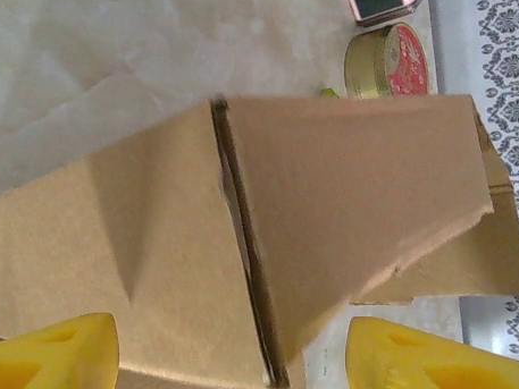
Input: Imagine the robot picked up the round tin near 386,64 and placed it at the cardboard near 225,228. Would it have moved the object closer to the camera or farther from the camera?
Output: Closer.
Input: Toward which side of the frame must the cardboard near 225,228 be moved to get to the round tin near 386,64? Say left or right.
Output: Right.
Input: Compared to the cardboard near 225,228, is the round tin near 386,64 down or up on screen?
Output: Up.
